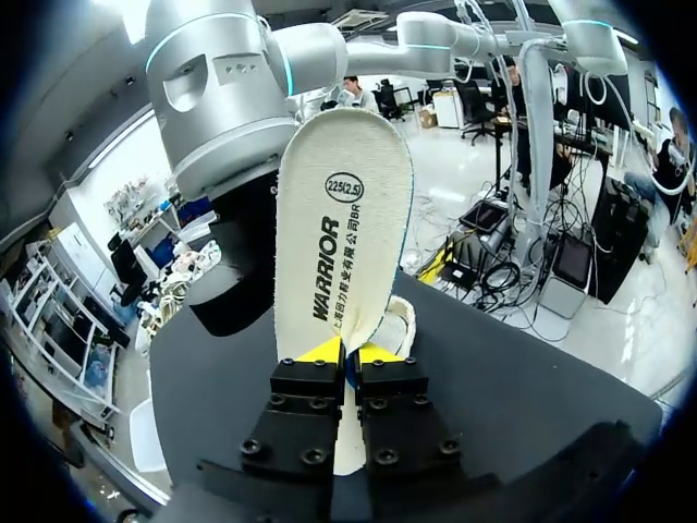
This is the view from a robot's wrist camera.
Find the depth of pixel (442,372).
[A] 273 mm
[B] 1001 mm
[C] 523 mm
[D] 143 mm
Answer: A
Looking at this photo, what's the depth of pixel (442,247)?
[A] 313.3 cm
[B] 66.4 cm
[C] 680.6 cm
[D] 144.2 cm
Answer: D
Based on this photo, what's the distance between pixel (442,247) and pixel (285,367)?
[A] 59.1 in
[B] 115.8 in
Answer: A
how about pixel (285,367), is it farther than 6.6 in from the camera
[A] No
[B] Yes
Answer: A
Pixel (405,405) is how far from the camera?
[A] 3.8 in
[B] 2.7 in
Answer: B
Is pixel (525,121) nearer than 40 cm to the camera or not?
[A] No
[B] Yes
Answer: A
